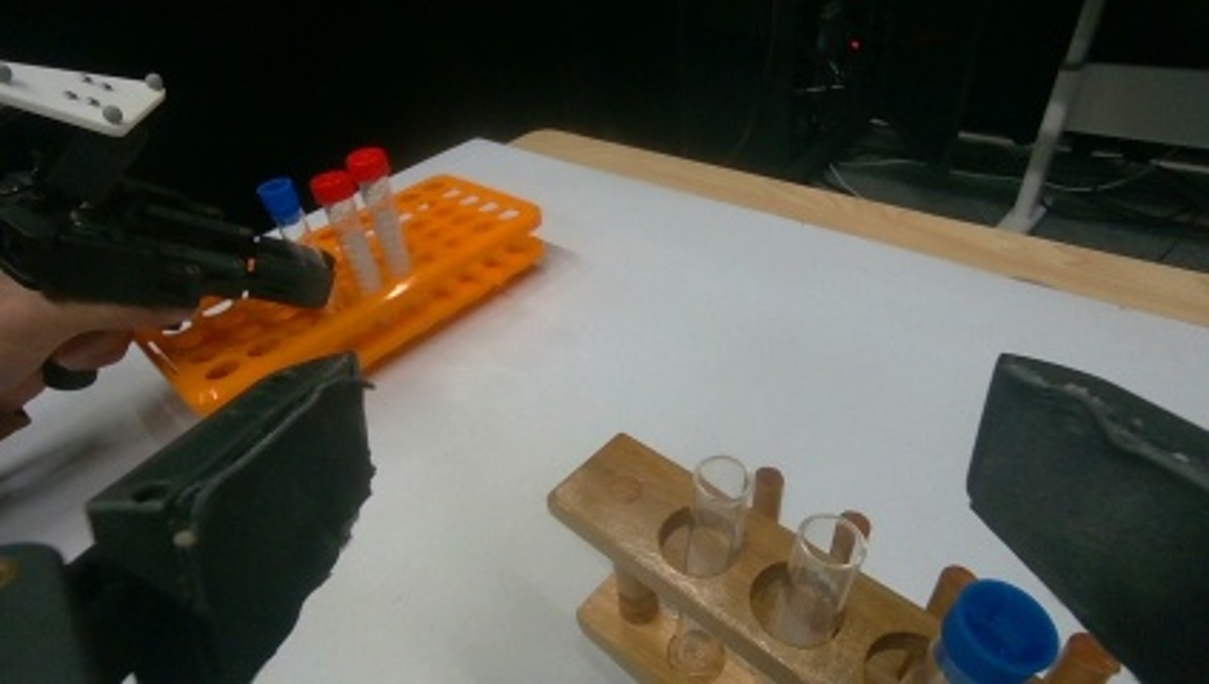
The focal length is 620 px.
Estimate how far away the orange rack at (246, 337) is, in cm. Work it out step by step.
Physical size ≈ 23.7 cm
Opposite edges: (180, 393), (516, 200)
Size in pixels = √((516 - 180)² + (393 - 200)²) = 387 px
Depth = focal length · physical size / size in pixels = 620 · 23.7 / 387 = 38.0 cm
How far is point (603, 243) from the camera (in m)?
0.479
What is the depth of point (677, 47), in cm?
156.6
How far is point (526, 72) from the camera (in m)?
1.631
